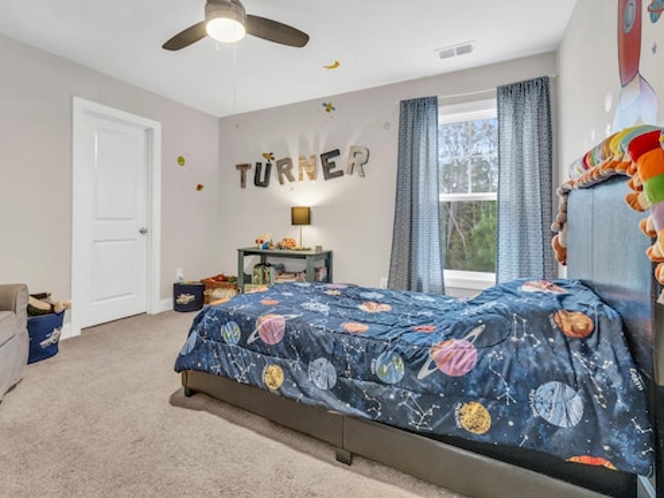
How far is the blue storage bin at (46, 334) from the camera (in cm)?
264.7
